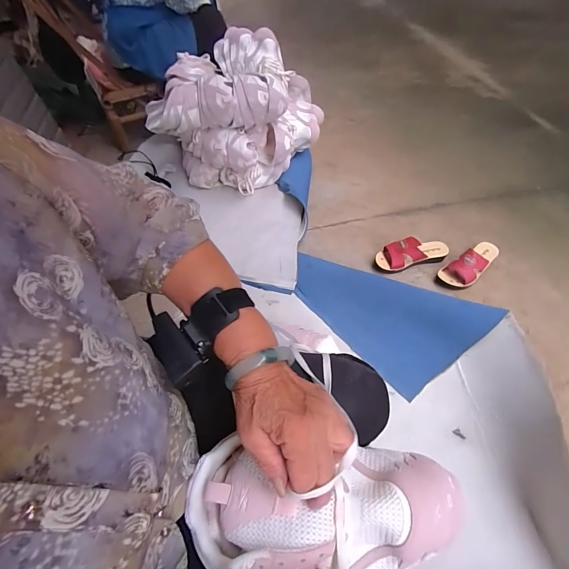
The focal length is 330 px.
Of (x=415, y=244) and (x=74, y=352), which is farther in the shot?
(x=415, y=244)

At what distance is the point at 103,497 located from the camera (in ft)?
0.626

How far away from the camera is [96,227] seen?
26.4cm

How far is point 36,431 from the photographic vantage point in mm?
183

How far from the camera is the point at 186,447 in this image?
0.325m

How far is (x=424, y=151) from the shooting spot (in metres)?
1.329

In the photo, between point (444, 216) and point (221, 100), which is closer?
point (221, 100)

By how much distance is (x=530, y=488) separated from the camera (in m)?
0.622

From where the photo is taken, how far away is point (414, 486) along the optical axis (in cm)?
29.1

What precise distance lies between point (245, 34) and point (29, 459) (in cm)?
124.6

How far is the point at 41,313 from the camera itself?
0.628ft

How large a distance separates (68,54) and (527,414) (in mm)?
1960

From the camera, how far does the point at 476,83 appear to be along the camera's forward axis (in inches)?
67.74

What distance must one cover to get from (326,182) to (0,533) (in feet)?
4.152

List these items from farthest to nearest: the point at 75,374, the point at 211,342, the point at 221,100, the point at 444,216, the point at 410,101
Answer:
the point at 410,101, the point at 444,216, the point at 221,100, the point at 211,342, the point at 75,374

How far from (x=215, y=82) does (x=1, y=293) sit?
97.9 cm

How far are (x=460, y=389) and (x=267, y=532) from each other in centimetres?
66.2

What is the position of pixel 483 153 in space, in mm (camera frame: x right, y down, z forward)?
(785, -515, 1301)

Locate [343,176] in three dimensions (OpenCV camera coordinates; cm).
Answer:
(22.9, -42.0, 128.4)

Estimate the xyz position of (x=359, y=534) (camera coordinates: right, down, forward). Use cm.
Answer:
(6.5, 21.5, 27.9)

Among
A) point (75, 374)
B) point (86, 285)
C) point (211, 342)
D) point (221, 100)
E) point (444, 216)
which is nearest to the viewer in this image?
point (75, 374)

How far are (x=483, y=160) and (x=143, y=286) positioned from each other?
4.574ft

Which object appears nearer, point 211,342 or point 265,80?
point 211,342
